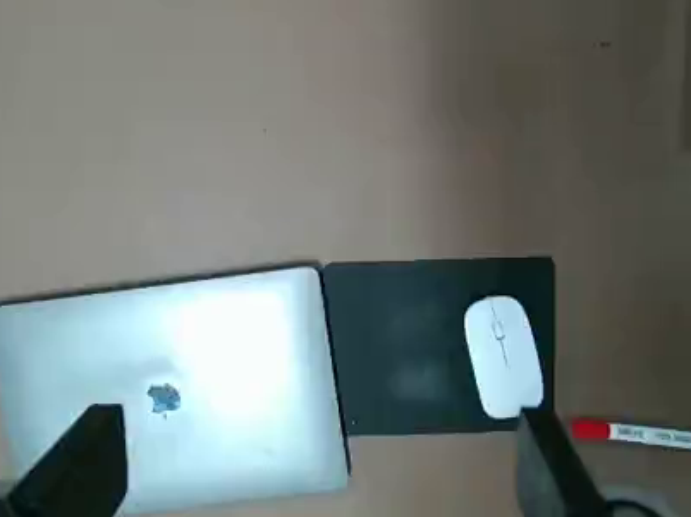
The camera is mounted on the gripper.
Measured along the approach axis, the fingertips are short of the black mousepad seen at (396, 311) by 17.1 inches.
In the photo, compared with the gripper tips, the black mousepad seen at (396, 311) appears higher.
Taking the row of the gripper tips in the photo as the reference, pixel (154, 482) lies below it.
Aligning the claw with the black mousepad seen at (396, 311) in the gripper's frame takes 1.2 inches right and 4.1 inches down.
